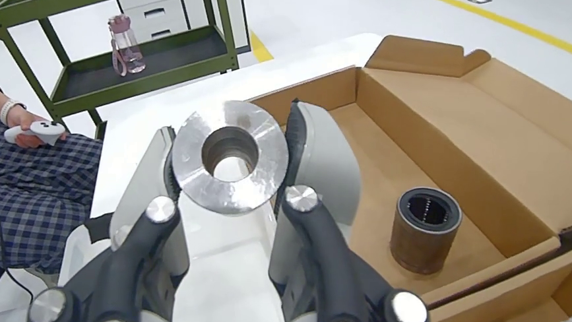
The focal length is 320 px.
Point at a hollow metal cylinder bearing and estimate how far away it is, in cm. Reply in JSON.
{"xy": [243, 130], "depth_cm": 11.1}
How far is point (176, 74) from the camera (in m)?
1.073
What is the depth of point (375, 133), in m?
0.449
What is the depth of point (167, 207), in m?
0.089
